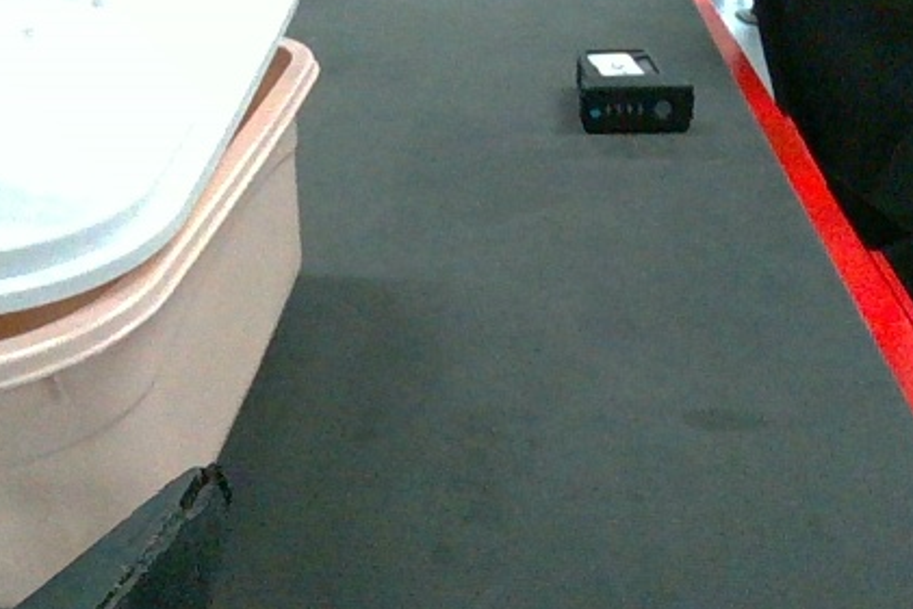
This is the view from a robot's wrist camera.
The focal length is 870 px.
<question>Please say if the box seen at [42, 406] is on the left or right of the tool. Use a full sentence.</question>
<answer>To reach the box seen at [42, 406], the hand has to go left.</answer>
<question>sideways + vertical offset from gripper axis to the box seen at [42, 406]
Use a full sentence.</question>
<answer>The sideways and vertical offset from the gripper's axis to the box seen at [42, 406] is 14.6 centimeters to the left and 8.8 centimeters down.</answer>
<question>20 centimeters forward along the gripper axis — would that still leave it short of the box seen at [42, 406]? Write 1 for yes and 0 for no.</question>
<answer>0</answer>
